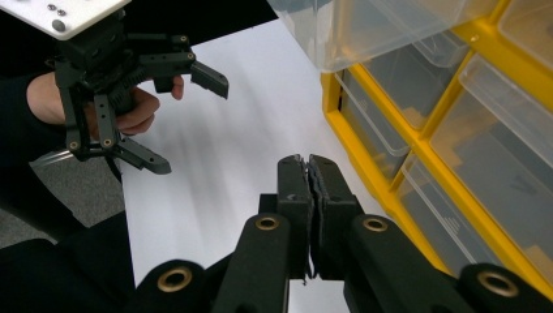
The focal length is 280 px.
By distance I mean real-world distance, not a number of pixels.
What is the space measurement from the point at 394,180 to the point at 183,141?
0.266 meters

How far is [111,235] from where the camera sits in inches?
15.08

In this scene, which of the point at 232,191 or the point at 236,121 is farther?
the point at 236,121

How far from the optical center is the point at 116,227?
394 millimetres

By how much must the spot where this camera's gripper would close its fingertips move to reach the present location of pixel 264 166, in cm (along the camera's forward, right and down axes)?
(24.1, -2.4, 0.6)

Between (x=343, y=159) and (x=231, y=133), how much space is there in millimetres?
151

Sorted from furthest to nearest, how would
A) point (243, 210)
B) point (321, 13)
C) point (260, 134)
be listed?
point (260, 134), point (243, 210), point (321, 13)

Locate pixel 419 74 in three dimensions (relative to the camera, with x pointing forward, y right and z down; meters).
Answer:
(0.194, 0.098, -0.056)

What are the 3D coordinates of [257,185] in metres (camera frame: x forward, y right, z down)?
(0.341, -0.023, 0.035)

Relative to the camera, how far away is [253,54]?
18.00 inches

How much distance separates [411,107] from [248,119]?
0.228 metres

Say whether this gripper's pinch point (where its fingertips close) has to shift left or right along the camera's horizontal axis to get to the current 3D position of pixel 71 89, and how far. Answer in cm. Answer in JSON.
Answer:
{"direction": "left", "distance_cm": 17.1}

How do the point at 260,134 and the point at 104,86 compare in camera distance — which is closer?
the point at 104,86

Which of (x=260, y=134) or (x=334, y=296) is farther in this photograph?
(x=260, y=134)

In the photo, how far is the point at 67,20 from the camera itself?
0.598ft

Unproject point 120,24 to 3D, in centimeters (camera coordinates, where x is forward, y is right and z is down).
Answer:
(21.9, -12.1, -10.3)

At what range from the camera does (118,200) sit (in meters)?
1.009

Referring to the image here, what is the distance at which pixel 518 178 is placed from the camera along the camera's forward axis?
0.504 ft

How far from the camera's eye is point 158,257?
12.10 inches

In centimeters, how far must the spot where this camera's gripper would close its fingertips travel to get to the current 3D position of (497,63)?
11.0

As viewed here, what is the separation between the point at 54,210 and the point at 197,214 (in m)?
0.321

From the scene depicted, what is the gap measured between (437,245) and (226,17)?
954 millimetres

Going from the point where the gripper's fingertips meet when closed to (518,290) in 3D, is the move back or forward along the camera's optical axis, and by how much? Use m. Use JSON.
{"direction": "back", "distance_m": 0.062}

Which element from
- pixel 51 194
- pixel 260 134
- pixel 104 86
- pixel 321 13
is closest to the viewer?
pixel 321 13

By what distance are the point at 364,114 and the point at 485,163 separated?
11.2cm

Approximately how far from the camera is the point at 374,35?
118 mm

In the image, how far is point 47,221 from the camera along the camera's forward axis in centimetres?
47.3
